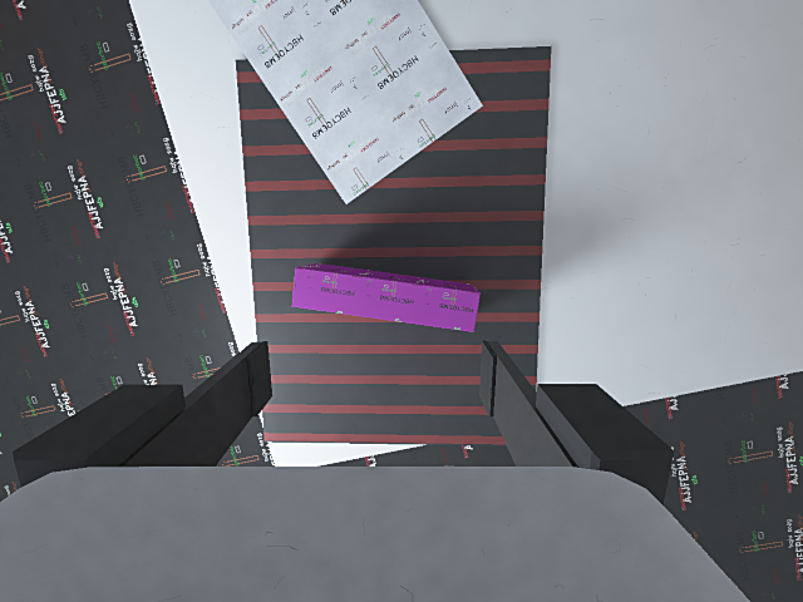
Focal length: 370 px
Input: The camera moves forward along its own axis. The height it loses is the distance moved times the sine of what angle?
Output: 81 degrees
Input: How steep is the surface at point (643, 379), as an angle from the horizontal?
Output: 0 degrees
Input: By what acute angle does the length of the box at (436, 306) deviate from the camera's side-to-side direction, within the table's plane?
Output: 8 degrees
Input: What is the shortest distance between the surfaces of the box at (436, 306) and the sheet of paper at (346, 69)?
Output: 8.2 cm
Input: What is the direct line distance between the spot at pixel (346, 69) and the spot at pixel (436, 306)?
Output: 31.7 cm
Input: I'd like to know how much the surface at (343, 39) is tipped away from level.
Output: 0 degrees
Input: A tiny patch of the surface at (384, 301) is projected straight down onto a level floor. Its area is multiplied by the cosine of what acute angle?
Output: 0 degrees
